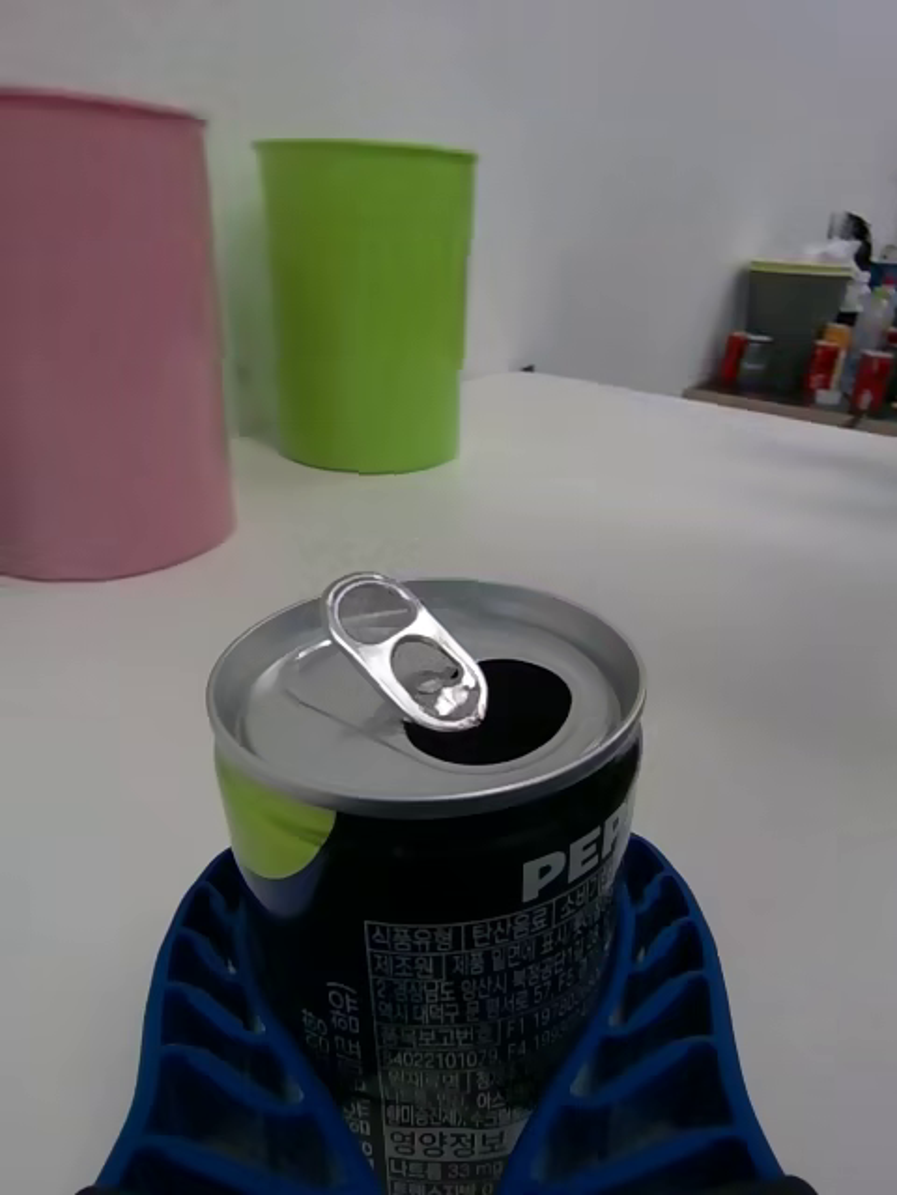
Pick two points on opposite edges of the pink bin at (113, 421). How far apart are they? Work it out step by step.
True size ≈ 22.3 cm
Opposite edges: (116, 101), (116, 576)
Apparent size = 576 - 101 = 475 px
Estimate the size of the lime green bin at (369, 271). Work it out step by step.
True size ≈ 22.0 cm
Opposite edges: (365, 142), (365, 471)
Apparent size = 471 - 142 = 329 px
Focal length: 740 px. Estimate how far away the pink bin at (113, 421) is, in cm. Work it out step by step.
Depth = focal length × true size / apparent size = 740 × 22.3 / 475 = 34.7 cm
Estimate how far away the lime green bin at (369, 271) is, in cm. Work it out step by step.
Depth = focal length × true size / apparent size = 740 × 22.0 / 329 = 49.5 cm
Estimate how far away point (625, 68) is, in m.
0.908
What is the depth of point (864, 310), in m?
1.537
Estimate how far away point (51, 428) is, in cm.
35.9
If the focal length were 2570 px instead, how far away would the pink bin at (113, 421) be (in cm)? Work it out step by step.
Depth = focal length × true size / apparent size = 2570 × 22.3 / 475 = 120.7 cm
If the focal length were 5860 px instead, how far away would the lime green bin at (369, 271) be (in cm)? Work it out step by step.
Depth = focal length × true size / apparent size = 5860 × 22.0 / 329 = 391.9 cm
